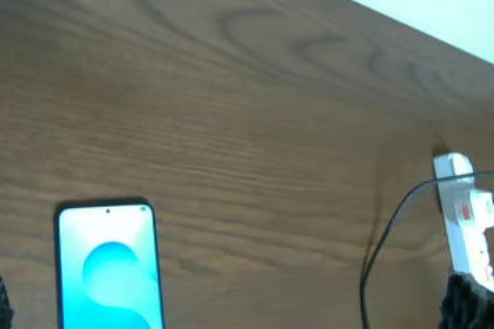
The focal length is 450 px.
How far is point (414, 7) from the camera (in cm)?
65.5
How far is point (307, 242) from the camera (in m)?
0.457
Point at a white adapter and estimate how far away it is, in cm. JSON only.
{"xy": [472, 214], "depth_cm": 56.2}
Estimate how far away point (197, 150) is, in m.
0.408
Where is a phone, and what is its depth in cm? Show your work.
Pixel: (111, 325)
Edges: (58, 300), (160, 295)
Span in pixels = √((160 − 58)² + (300 − 295)²) = 102 px
Physical span ≈ 7.3 cm
Distance from the camera = focal length × physical span / span in pixels = 450 × 7.3 / 102 = 32.2 cm
